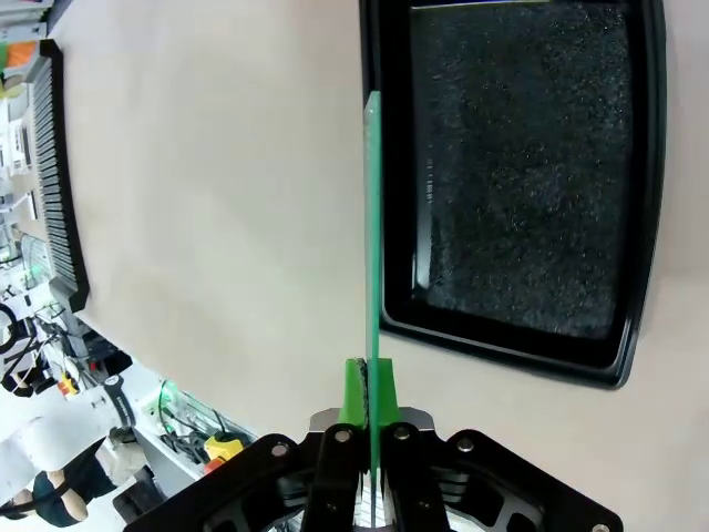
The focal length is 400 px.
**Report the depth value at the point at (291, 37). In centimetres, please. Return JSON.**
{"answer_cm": 23.0}

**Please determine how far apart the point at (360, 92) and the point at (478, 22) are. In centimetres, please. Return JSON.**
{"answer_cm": 8.4}

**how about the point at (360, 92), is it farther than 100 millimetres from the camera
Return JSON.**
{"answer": true}

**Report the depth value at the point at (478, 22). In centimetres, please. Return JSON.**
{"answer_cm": 15.6}

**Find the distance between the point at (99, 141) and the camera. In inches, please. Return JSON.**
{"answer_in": 17.0}

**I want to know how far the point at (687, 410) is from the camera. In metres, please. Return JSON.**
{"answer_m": 0.156}

